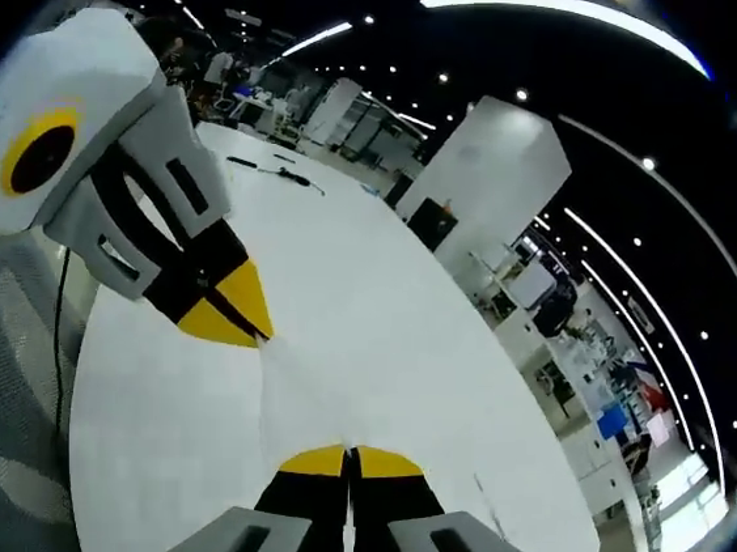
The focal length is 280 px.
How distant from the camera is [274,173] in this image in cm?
94.3

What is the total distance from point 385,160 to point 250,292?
5.29 metres

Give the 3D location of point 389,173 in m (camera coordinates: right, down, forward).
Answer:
(0.412, -1.951, 4.971)

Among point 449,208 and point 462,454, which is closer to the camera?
point 462,454

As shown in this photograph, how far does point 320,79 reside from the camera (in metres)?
4.39

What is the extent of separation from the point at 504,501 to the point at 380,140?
5433 mm

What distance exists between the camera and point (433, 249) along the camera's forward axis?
246.6cm

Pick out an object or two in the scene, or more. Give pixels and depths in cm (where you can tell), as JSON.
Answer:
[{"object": "white pillar", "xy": [486, 174], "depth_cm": 232.4}, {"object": "bag", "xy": [301, 399]}]

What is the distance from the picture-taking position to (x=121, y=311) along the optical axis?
243mm

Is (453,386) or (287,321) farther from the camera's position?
(453,386)

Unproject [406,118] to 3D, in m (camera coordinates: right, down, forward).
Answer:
(0.775, -3.095, 4.728)

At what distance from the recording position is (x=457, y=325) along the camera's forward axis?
33.24 inches

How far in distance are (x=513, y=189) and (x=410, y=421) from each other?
2.56m

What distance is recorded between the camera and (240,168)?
816 mm

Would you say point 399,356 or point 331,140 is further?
point 331,140

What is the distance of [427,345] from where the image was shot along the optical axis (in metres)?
0.63

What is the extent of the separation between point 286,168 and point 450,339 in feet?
3.01

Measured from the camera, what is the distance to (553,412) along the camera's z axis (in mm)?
2791
